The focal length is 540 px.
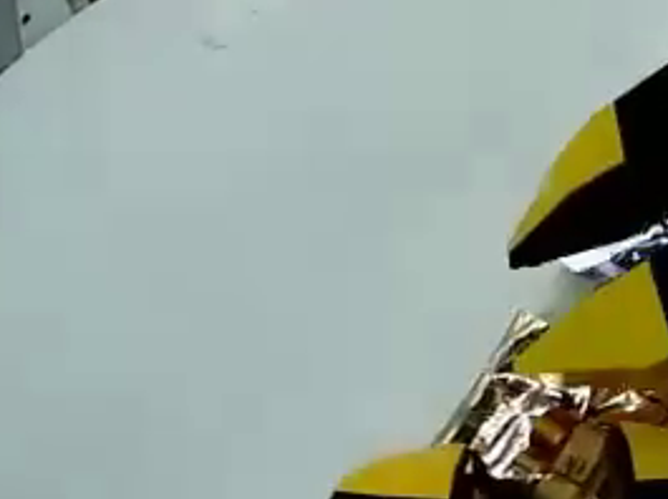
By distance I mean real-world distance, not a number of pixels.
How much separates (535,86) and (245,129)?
15.1 cm

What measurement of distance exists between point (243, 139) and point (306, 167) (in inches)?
2.17

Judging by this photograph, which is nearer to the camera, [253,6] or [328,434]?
[328,434]

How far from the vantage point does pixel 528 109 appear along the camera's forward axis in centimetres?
20.5

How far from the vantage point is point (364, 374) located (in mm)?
159

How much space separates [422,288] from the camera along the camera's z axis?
170 millimetres

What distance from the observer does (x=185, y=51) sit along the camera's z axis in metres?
0.406

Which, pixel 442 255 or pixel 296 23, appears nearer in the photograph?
pixel 442 255

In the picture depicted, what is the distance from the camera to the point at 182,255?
0.230 metres

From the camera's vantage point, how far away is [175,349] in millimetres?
197

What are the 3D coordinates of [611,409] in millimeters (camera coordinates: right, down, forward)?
(62, 40, 109)

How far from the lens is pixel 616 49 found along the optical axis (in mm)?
212

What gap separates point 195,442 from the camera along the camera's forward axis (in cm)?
16.7

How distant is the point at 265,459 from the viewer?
0.153m

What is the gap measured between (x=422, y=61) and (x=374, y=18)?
77 millimetres

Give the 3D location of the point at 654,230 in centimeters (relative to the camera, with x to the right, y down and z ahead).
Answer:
(9.5, -0.4, 14.0)

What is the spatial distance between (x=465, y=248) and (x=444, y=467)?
9.2 cm

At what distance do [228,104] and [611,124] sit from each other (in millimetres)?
244

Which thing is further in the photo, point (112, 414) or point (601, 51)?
point (601, 51)

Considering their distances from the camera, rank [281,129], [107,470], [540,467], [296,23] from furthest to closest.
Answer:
1. [296,23]
2. [281,129]
3. [107,470]
4. [540,467]

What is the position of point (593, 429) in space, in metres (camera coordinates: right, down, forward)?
(0.055, 0.043, 0.106)

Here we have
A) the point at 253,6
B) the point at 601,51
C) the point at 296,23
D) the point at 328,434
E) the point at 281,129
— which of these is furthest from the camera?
the point at 253,6
